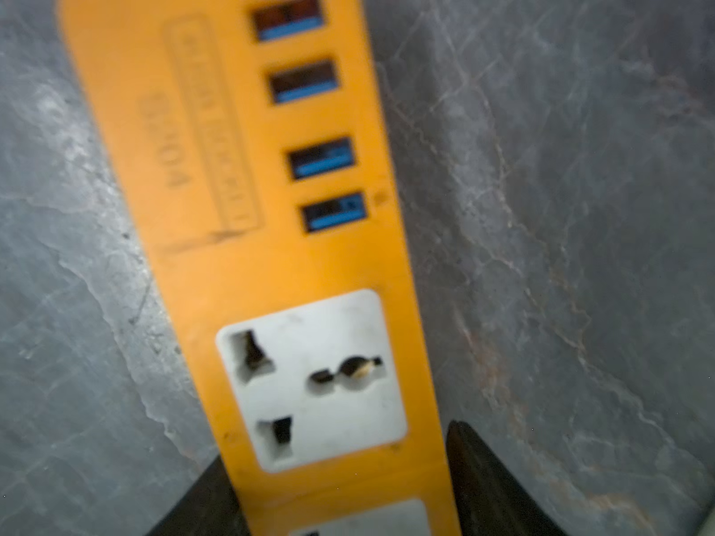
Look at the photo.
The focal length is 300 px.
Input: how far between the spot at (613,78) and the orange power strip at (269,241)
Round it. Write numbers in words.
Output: Ten centimetres.
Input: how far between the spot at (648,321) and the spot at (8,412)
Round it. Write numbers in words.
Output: Twenty-one centimetres.
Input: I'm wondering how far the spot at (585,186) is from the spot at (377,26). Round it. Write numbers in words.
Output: Seven centimetres.
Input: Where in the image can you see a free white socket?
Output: (310,380)
